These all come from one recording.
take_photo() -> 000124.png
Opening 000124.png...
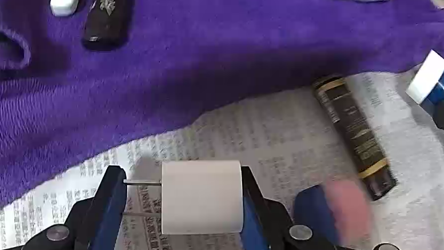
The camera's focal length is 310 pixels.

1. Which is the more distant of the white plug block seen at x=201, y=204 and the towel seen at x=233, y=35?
the towel
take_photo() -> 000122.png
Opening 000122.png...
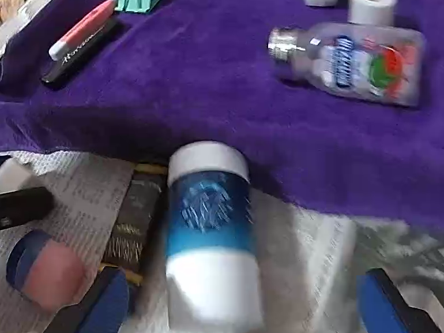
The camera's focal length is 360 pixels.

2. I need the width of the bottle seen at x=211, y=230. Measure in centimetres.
3.4 cm
